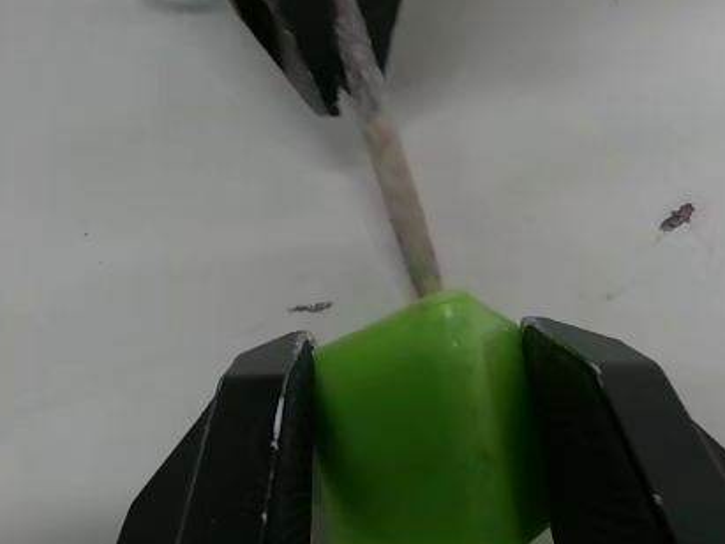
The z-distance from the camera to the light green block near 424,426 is 3 in.
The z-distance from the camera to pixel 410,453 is 3 in.
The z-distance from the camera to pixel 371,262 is 4 in.
